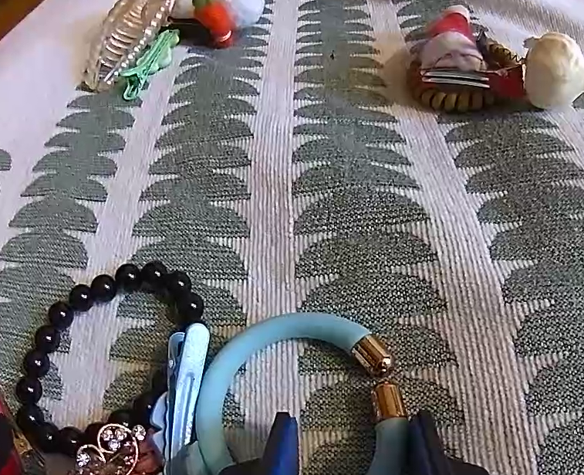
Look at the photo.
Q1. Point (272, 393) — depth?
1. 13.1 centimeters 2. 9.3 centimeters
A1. 1. 13.1 centimeters

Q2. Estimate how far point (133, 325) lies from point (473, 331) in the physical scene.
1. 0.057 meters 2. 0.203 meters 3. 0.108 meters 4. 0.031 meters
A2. 3. 0.108 meters

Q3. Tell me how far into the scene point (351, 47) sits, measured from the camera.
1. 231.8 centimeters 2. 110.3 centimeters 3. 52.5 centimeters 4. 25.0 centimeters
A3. 4. 25.0 centimeters

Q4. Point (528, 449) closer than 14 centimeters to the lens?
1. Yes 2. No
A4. 1. Yes

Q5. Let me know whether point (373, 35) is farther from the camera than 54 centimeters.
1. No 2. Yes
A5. 1. No

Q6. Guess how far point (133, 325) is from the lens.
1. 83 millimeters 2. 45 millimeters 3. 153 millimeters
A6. 3. 153 millimeters

